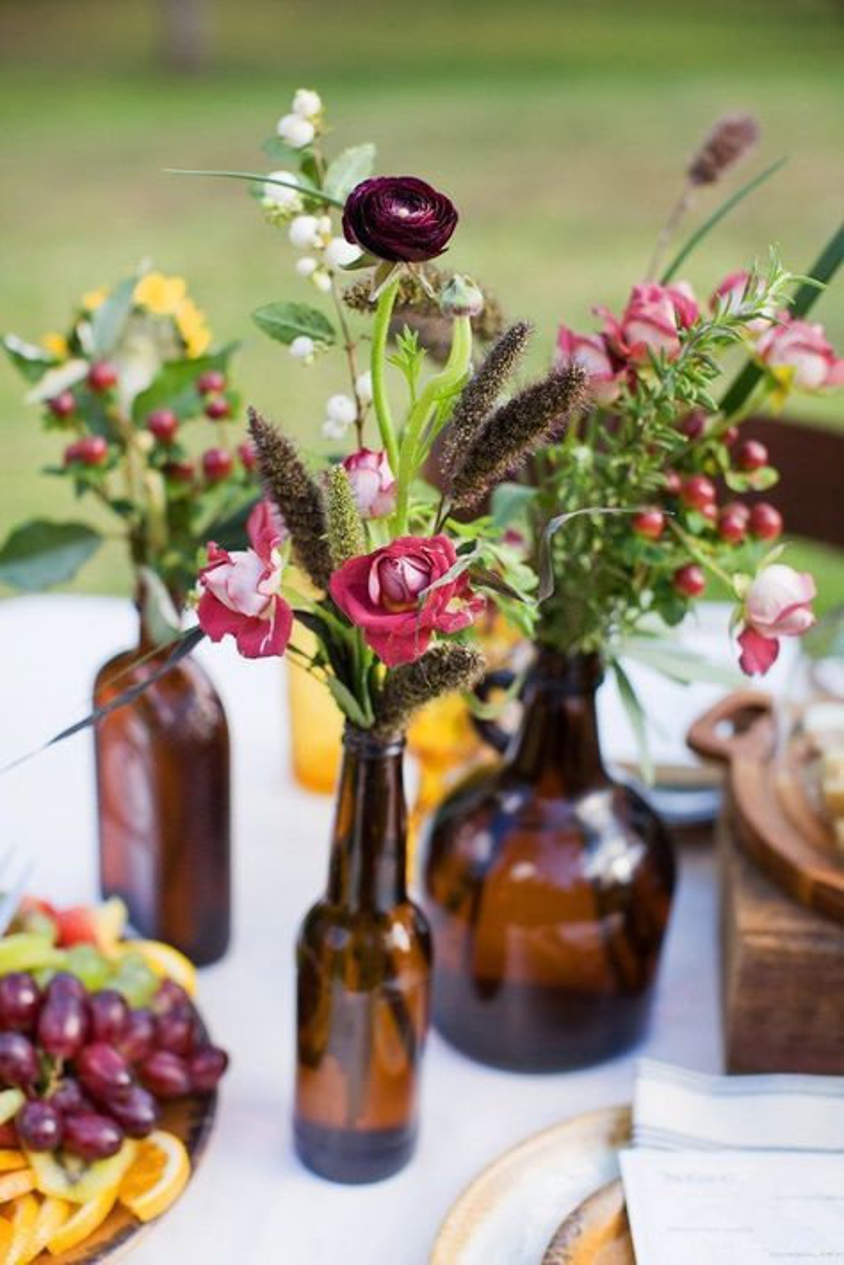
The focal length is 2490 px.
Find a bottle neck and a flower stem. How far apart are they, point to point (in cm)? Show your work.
Bottle neck: at (369, 824), depth ≈ 114.1 cm
Flower stem: at (380, 372), depth ≈ 103.3 cm
Offset in the image plane ≈ 19.6 cm
Depth offset = 114.1 − 103.3 = 10.8 cm
Distance = √(offset in the image plane² + depth offset²) = √(19.6² + 10.8²) = 22.4 cm
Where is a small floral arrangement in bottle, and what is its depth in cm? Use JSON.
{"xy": [376, 589], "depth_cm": 99.0}
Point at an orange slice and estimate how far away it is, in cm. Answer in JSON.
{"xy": [155, 1175], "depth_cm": 115.9}
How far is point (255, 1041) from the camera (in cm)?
131.3
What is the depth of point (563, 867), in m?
1.26
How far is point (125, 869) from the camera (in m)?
1.38
